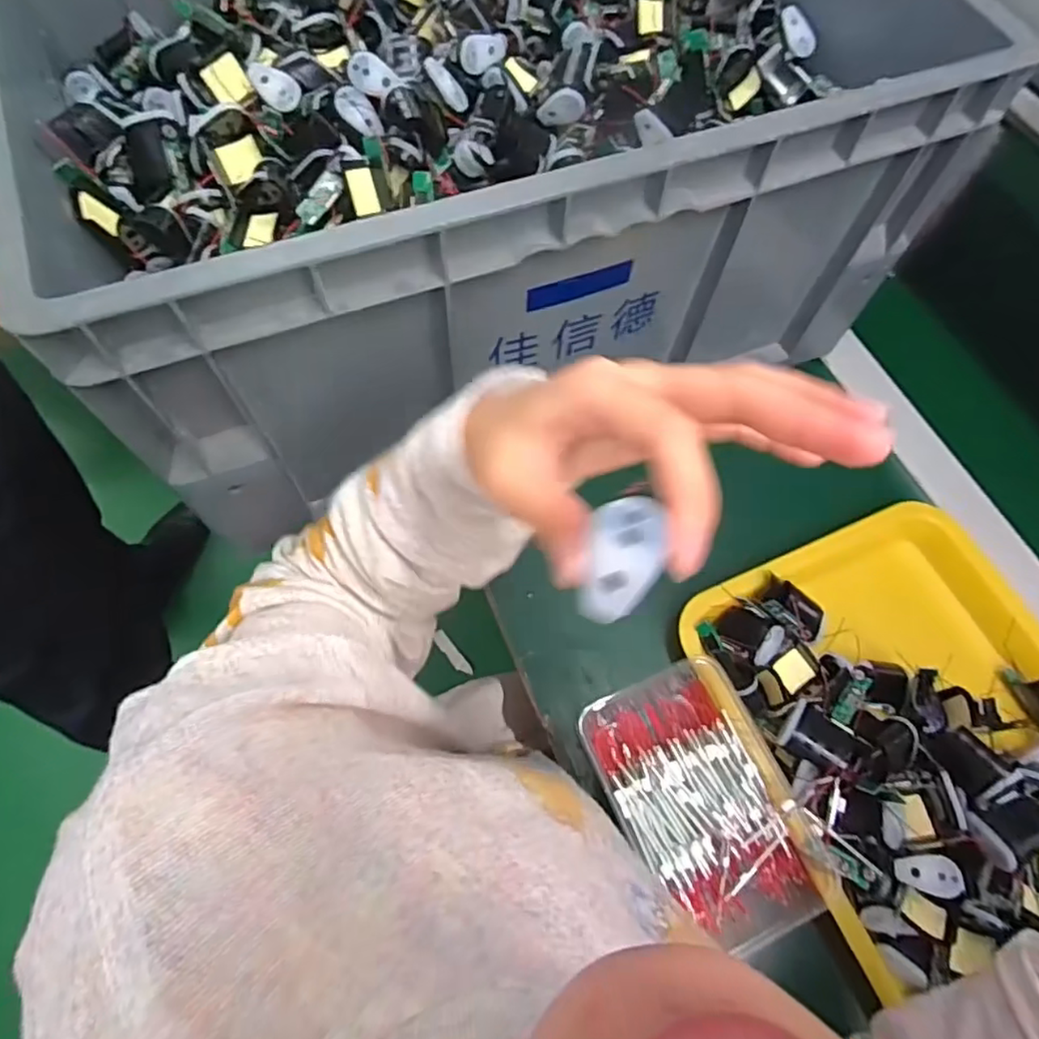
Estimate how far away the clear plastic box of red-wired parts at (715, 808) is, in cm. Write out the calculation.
Edges: (634, 684), (779, 938)
Physical span ≈ 19.6 cm
Span in the image = √((779 − 634)² + (938 − 684)²) = 292 px
Focal length ≈ 630 px
Distance = focal length × physical span / span in the image = 630 × 19.6 / 292 = 42.3 cm
